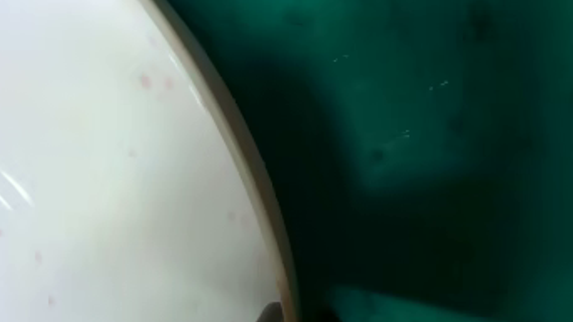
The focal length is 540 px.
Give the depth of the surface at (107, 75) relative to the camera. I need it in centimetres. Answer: 9.8 cm
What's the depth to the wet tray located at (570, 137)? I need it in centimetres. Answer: 9.1 cm
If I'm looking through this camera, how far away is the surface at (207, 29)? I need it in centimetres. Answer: 10.8 cm
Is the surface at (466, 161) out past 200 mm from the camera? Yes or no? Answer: no
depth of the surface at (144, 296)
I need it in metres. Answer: 0.106 m
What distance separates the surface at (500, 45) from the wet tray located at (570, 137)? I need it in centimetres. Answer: 2.0 cm
